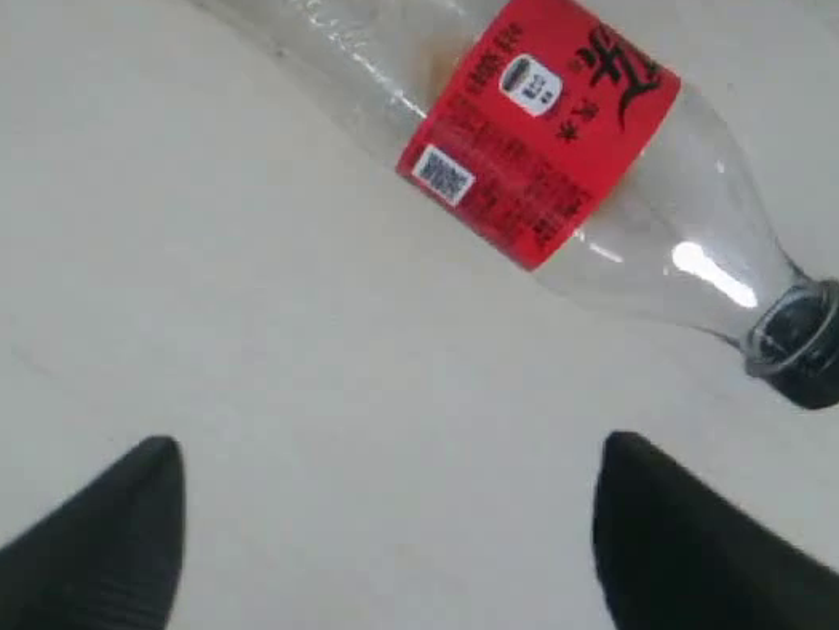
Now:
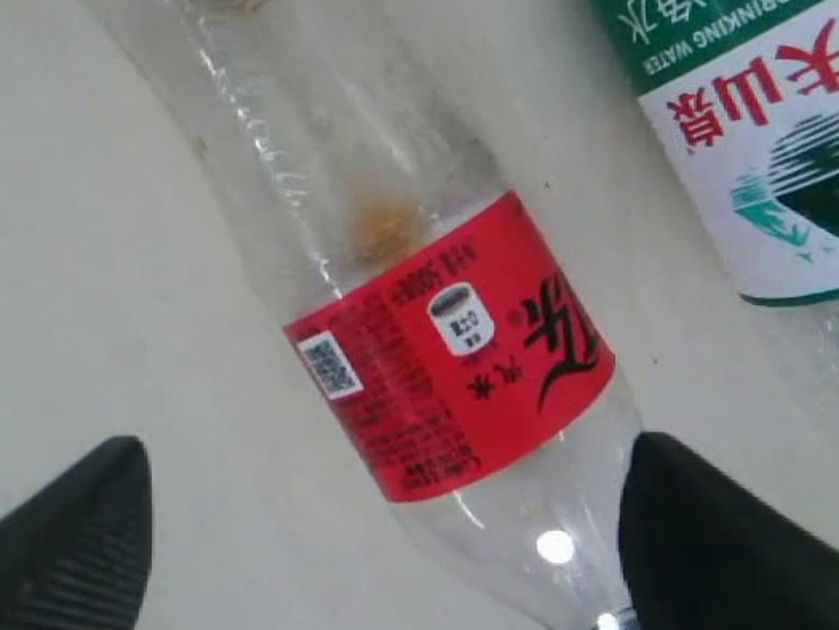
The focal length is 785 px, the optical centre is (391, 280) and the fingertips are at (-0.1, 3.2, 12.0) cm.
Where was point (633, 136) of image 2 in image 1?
out of view
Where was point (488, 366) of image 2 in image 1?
[566, 113]
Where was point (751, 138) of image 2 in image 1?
out of view
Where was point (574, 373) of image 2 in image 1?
[643, 93]
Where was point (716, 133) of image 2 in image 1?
out of view
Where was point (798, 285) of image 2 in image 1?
out of view
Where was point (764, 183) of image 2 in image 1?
out of view
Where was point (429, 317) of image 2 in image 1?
[503, 94]
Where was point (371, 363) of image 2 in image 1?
[473, 153]
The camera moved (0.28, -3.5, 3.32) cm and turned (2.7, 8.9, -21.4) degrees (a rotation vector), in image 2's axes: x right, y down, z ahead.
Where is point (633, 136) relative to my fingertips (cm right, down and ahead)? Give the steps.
Same point in image 1: out of view, so can't triangulate
Depth ≈ 21.0 cm
Right of the camera = (x - centre x) · depth / focal length = (633 - 391) · 21.0 / 785 = 6.5 cm
Down from the camera = (y - centre y) · depth / focal length = (136 - 280) · 21.0 / 785 = -3.9 cm
Offset = (right, down, depth) - fingertips = (6.5, -3.9, 21.0) - (-0.1, 3.2, 12.0) = (6.6, -7.1, 9.0) cm
Would closing now pinch that exact spot? no
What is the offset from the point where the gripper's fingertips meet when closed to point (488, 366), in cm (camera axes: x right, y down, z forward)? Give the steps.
Same point in image 1: (566, 113)
Lens distortion: small
Corrected for the turn = (566, 113) rotated by (-2.7, -8.9, 21.4) degrees = (483, 205)
Disparity in y = 205 - 366 = -161 px
Pixels from centre = 205 - 280 = -75 px
Depth = (focal length · move down - pixels from centre · move ahead) / disparity = (785 · (-3.5) - (-75) · 3.32) / (-161) = (-2747.5 - (-249)) / (-161) = -2498.5 / (-161) = 15.5 cm
Right of the camera = (x - centre x) · depth / focal length = (488 - 391) · 15.5 / 785 = 1.9 cm
Down from the camera = (y - centre y) · depth / focal length = (366 - 280) · 15.5 / 785 = 1.7 cm
Offset = (right, down, depth) - fingertips = (1.9, 1.7, 15.5) - (-0.1, 3.2, 12.0) = (2.0, -1.5, 3.5) cm
Would closing now pinch that exact spot? no
